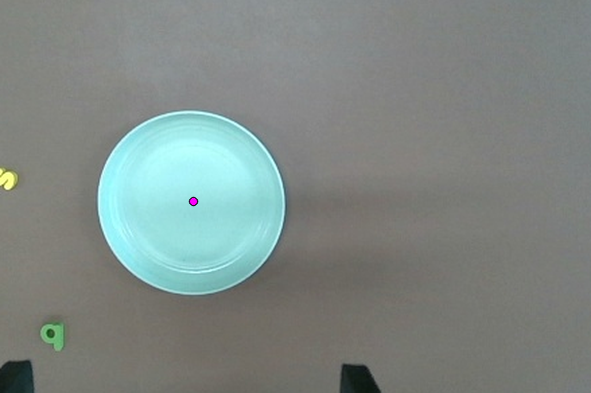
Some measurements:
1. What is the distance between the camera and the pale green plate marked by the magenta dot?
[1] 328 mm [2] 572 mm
[2]
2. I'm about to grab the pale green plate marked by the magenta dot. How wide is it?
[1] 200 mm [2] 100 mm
[1]
